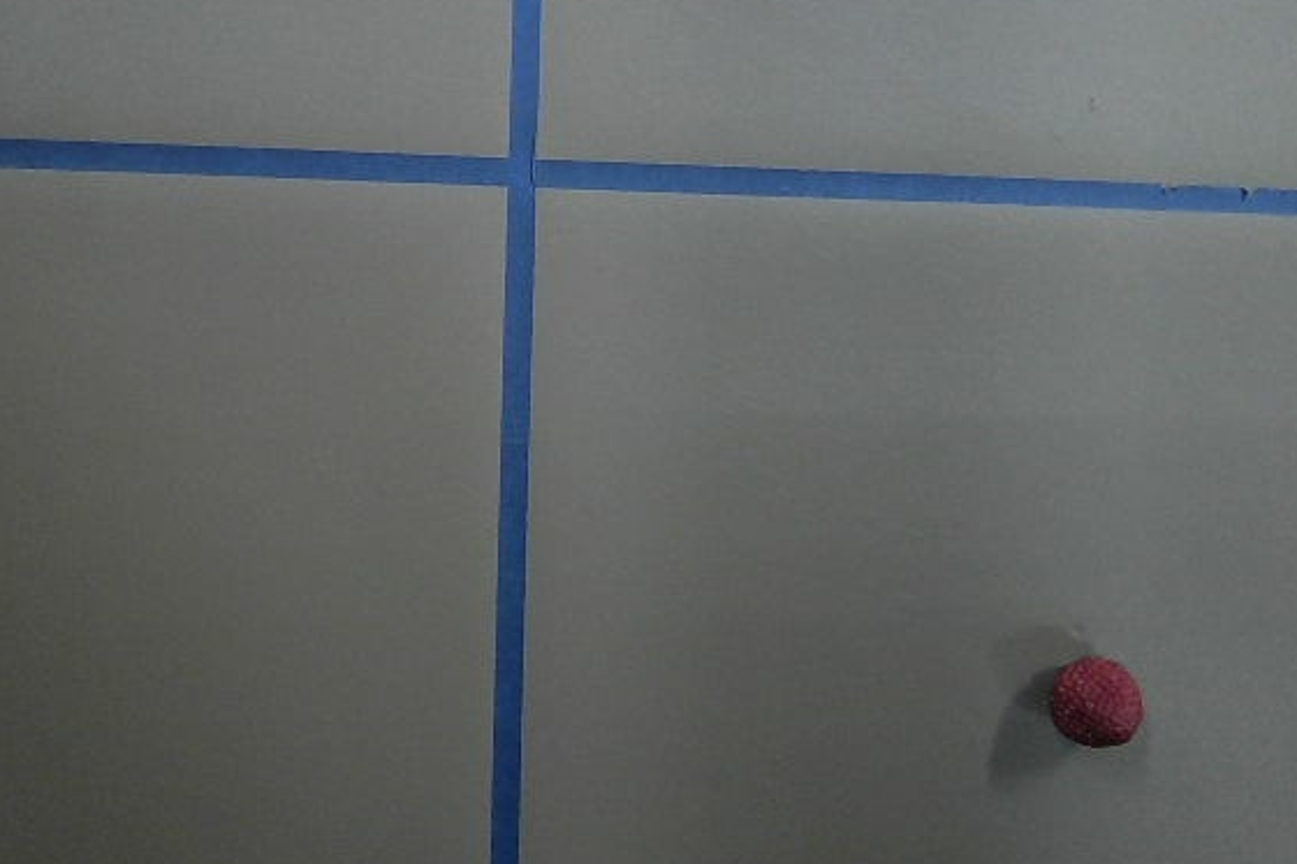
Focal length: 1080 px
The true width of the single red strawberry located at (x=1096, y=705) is 30 mm.
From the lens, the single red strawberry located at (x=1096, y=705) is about 364 mm away.
